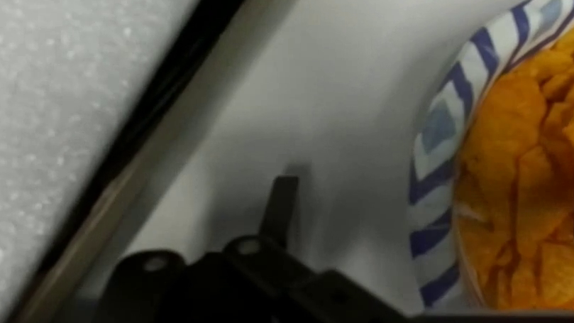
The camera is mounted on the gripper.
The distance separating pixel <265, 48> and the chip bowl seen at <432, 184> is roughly 6.7 cm.
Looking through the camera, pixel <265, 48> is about 16.4 cm away.
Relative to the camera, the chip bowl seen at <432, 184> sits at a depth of 14.1 cm.
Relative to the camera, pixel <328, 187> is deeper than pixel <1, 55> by 5.5 cm.
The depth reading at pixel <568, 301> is 14.9 cm.
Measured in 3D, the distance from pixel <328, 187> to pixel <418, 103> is 4.1 cm.
